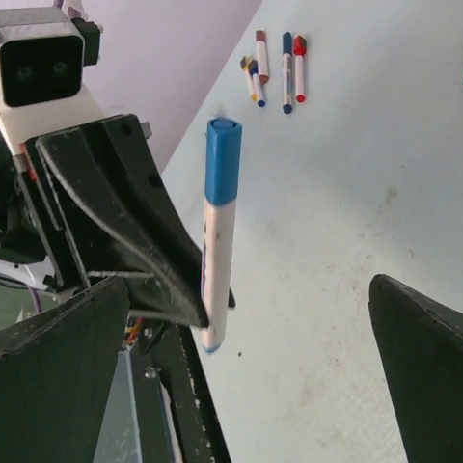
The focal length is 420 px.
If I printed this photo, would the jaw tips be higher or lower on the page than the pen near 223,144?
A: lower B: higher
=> A: lower
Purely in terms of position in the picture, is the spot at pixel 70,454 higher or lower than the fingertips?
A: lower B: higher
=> A: lower
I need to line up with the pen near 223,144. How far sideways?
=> 0.8cm to the left
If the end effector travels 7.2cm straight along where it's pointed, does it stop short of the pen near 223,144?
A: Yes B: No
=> B: No
